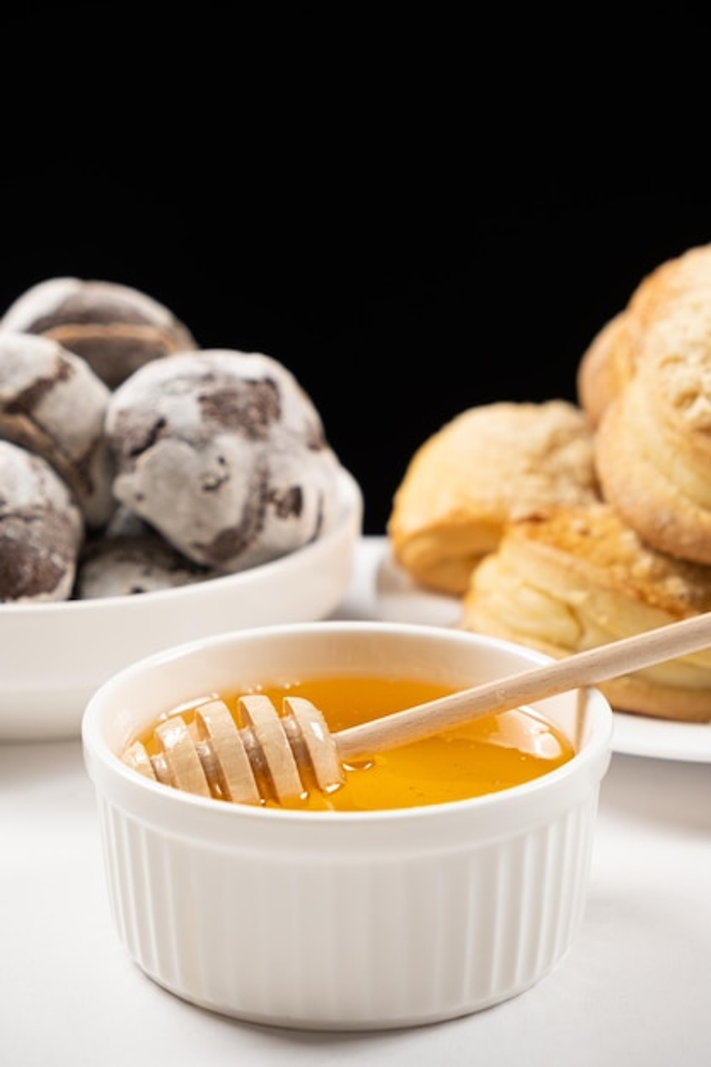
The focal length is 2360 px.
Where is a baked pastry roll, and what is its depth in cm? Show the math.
Position in the image: (486, 484)
Endpoints: (394, 556), (582, 413)
Size in pixels = sqrt((582 - 394)^2 + (556 - 413)^2) = 236 px
Physical size: about 5.6 cm
Depth = focal length * physical size / size in pixels = 2360 * 5.6 / 236 = 56.0 cm
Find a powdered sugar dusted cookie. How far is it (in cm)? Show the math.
Position in the image: (222, 457)
Endpoints: (123, 384), (324, 530)
Size in pixels = sqrt((324 - 123)^2 + (530 - 384)^2) = 248 px
Physical size: about 5.4 cm
Depth = focal length * physical size / size in pixels = 2360 * 5.4 / 248 = 51.4 cm
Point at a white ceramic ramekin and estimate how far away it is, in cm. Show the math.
Position in the image: (343, 868)
Endpoints: (103, 827), (583, 873)
Size in pixels = sqrt((583 - 103)^2 + (873 - 827)^2) = 482 px
Physical size: about 7.9 cm
Depth = focal length * physical size / size in pixels = 2360 * 7.9 / 482 = 38.7 cm
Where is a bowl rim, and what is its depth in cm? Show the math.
Position in the image: (326, 818)
Endpoints: (80, 732), (612, 732)
Size in pixels = 612 - 80 = 532 px
Physical size: about 8.9 cm
Depth = focal length * physical size / size in pixels = 2360 * 8.9 / 532 = 39.5 cm
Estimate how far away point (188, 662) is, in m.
0.435
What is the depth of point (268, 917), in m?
0.380
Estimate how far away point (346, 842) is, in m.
0.373
